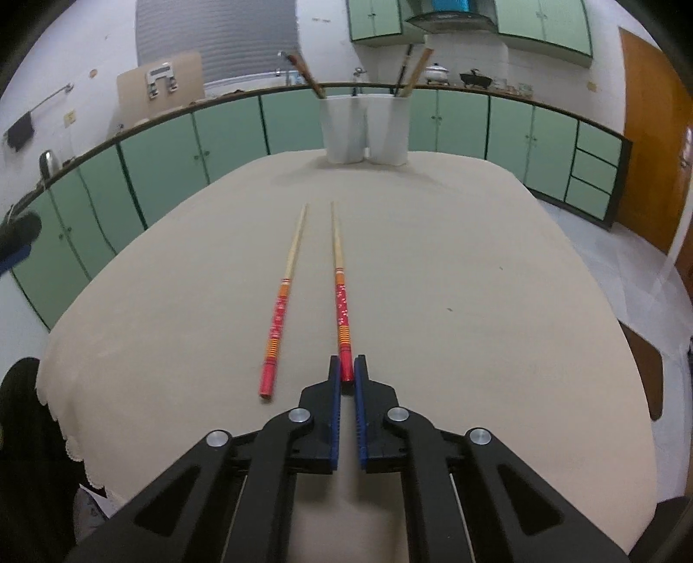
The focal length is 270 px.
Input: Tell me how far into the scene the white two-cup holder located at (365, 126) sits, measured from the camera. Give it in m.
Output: It's 0.370 metres away.
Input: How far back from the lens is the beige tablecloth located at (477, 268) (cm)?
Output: I'd estimate 18.6 centimetres.
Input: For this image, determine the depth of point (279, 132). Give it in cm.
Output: About 142.7 centimetres from the camera.
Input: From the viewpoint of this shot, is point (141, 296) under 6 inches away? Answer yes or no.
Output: No
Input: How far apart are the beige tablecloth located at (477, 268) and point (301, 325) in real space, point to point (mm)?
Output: The distance is about 136 millimetres.
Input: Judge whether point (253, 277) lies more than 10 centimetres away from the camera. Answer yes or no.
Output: Yes
